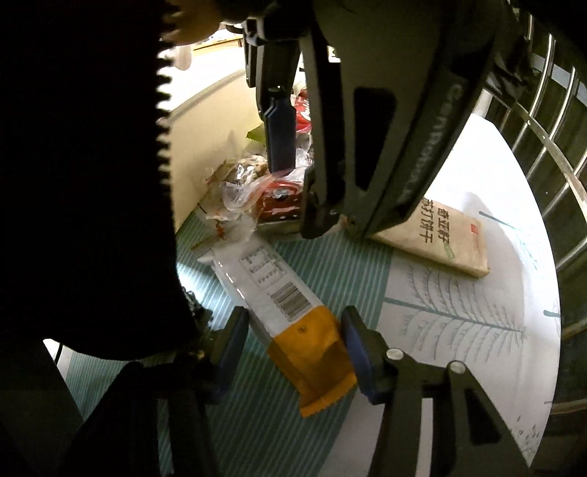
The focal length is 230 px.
1. how far the spot at (367, 352) from the spot at (448, 291)
[A] 9.4 cm [B] 5.9 cm
A
2. Determine the distance from the spot at (171, 146) to the spot at (228, 188).
[A] 5.1 cm [B] 10.7 cm
A
3. Guess how far the spot at (211, 408) is from the lens.
[A] 22.5 cm [B] 10.4 cm
B
